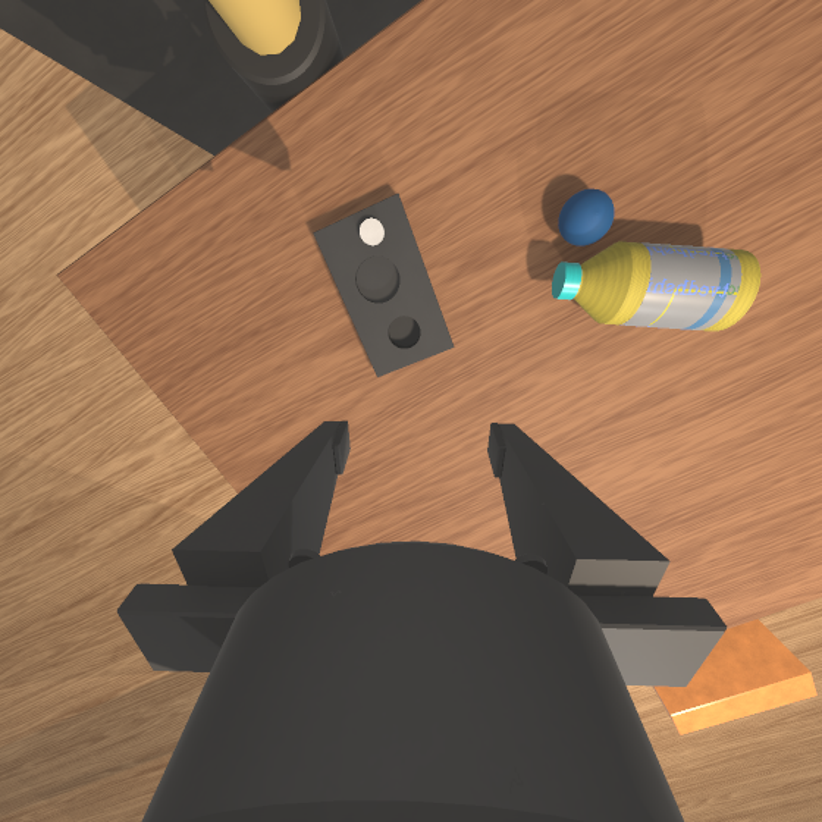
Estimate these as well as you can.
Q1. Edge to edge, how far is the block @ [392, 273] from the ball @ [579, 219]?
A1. Approx. 11.8 cm

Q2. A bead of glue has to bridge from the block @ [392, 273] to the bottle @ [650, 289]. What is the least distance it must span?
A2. Approx. 9.6 cm

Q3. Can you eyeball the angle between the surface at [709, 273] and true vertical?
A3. Approx. 69°

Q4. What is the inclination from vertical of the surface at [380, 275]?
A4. Approx. 90°

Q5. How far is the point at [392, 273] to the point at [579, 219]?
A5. Approx. 16.0 cm

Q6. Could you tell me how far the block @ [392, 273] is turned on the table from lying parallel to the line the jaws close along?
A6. Approx. 68°

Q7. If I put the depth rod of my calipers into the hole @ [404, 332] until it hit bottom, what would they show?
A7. Approx. 1.4 cm

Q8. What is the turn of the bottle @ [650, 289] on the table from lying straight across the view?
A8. Approx. 4°

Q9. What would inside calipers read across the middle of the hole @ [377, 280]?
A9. Approx. 4.0 cm

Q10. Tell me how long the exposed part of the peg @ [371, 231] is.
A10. Approx. 0.6 cm

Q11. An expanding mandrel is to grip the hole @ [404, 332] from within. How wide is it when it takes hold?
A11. Approx. 3.1 cm

